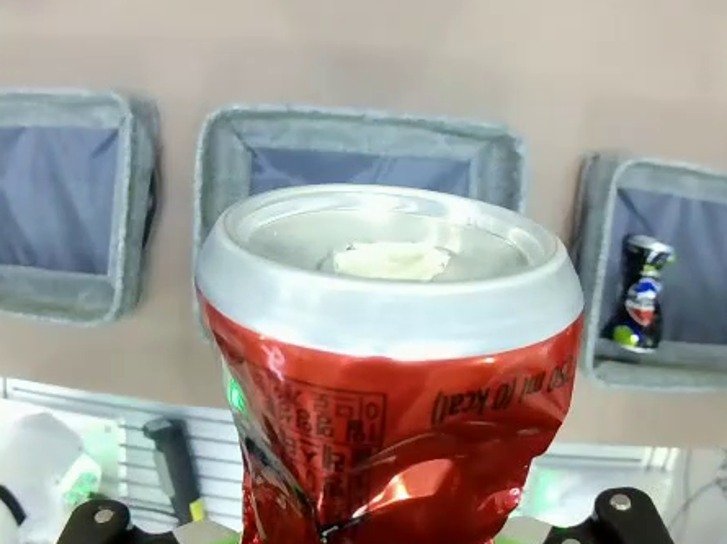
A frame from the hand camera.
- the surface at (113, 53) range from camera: 551 millimeters.
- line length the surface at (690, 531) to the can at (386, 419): 2154 millimeters.
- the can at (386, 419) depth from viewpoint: 78 millimeters.
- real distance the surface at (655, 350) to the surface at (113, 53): 662 millimeters.
